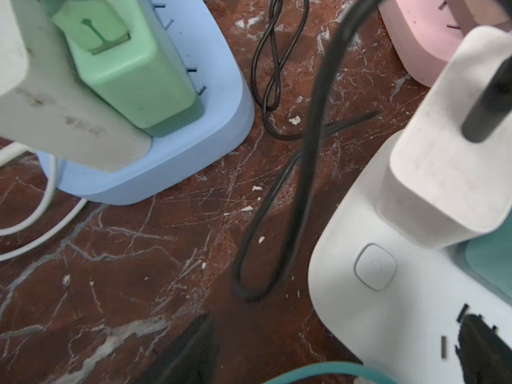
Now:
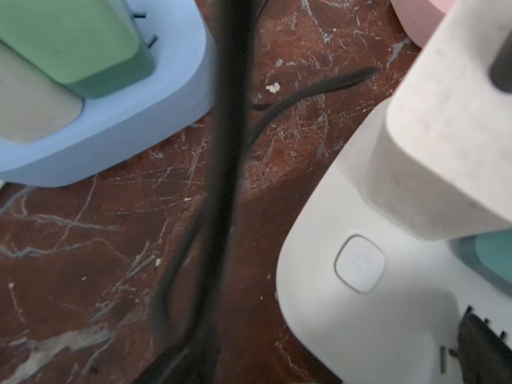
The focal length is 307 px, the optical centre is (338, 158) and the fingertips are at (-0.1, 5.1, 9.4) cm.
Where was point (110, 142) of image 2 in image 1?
[169, 169]
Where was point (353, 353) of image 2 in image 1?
[370, 339]
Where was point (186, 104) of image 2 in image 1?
[227, 137]
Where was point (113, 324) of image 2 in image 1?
[169, 315]
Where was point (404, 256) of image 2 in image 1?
[410, 261]
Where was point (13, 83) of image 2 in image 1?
[112, 131]
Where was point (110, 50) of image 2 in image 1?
[176, 103]
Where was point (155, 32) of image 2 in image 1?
[204, 83]
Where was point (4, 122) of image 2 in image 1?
[101, 158]
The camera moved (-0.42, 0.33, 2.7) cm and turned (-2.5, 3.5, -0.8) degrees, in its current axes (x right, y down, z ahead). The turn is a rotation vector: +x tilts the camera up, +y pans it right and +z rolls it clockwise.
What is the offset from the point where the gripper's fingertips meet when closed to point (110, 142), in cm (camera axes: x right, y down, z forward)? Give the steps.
Same point in image 1: (169, 169)
Lens distortion: small
Without the rotation = (169, 169) rotated by (2.5, -3.5, 0.8) degrees = (144, 153)
Parallax in x = 144 - 110 = 34 px
Pixels from centre = 144 - 338 = -194 px
Depth = (focal length * move right - pixels from centre * move ahead) / parallax = (307 * (-0.42) - (-194) * 2.7) / 34 = (-128.94 - (-523.8)) / 34 = 394.86 / 34 = 11.6 cm
Right of the camera = (x - centre x) * depth / focal length = (110 - 338) * 11.6 / 307 = -8.6 cm
Down from the camera = (y - centre y) * depth / focal length = (142 - 158) * 11.6 / 307 = -0.6 cm
Offset = (right, down, depth) - fingertips = (-8.6, -0.6, 11.6) - (-0.1, 5.1, 9.4) = (-8.5, -5.7, 2.2) cm
Between the fingers? no
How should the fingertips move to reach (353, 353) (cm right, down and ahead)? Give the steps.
Same point in image 1: (370, 339)
Lens distortion: small
Without the rotation = (370, 339) rotated by (2.5, -3.5, 0.8) degrees = (348, 321)
Parallax in y = 321 - 353 = -32 px
Pixels from centre = 321 - 158 = 163 px
Depth = (focal length * move down - pixels from centre * move ahead) / parallax = (307 * 0.33 - 163 * 2.7) / (-32) = (101.31 - 440.1) / (-32) = -338.79 / (-32) = 10.6 cm
Right of the camera: about 0.5 cm
Down from the camera: about 6.3 cm
Offset = (right, down, depth) - fingertips = (0.5, 6.3, 10.6) - (-0.1, 5.1, 9.4) = (0.6, 1.2, 1.2) cm
Between the fingers? maybe
